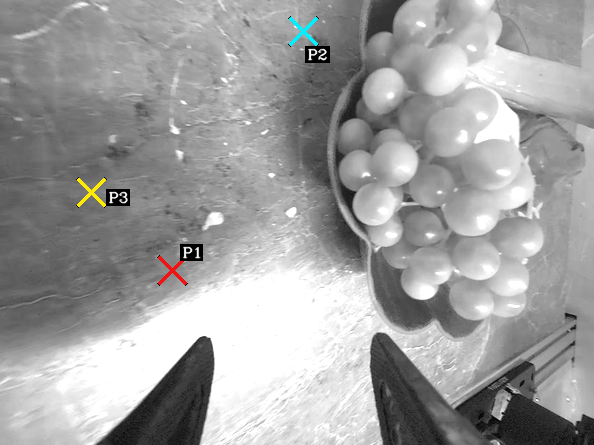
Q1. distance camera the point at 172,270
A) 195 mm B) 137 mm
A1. B) 137 mm

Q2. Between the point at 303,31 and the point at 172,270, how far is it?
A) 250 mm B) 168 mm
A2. B) 168 mm

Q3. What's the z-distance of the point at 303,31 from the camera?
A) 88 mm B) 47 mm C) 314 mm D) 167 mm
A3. D) 167 mm

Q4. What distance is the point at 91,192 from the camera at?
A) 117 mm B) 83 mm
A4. A) 117 mm

